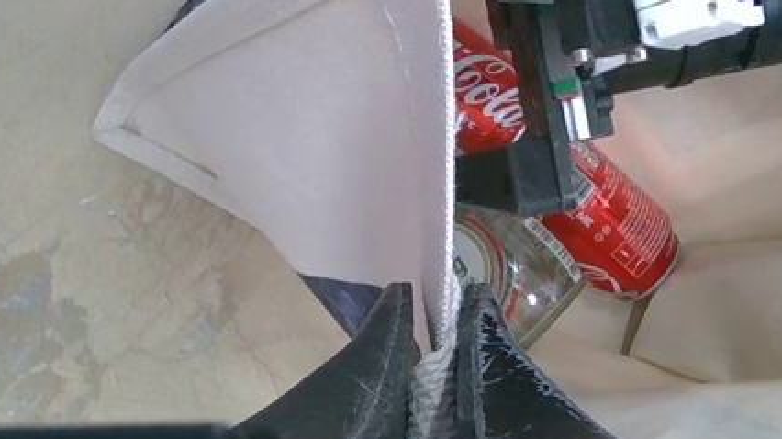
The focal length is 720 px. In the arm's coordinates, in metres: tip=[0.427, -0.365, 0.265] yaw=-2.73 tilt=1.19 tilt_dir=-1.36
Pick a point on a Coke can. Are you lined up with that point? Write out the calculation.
Coke can: at (612, 230)
Spot straight below the gripper: (248, 365)
Error right in the image ≈ 0.184 m
Error up in the image ≈ 0.076 m
Image right, in the arm's axes = (cos(yaw), sin(yaw)) = (cos(-2.73), sin(-2.73)) = (-0.916, -0.400)
Image up, in the arm's axes = (-sin(yaw), cos(yaw)) = (0.400, -0.916)
Move = error right × image right + error up × image up = 0.184 × (-0.916, -0.400) + 0.076 × (0.400, -0.916) = (-0.138, -0.143) m
Goal = tip + move = (0.427, -0.365) + (-0.138, -0.143) = (0.289, -0.508) m
Distance to move = √((-0.138)² + (-0.143)²) = 0.199 m
Lined up (within 0.02 m)? 0.199 ≥ 0.02, so no
